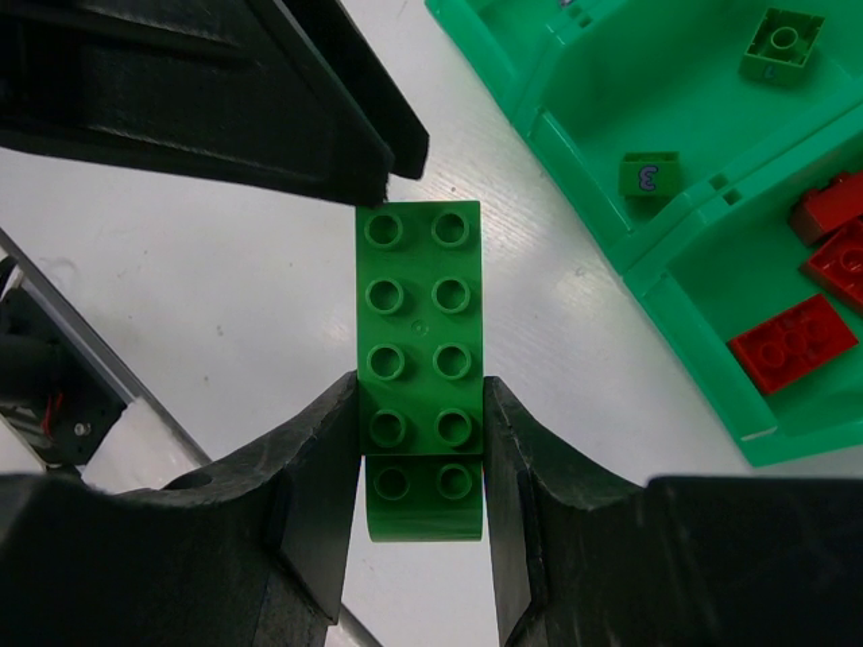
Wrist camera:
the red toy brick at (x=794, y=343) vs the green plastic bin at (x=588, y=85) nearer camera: red toy brick
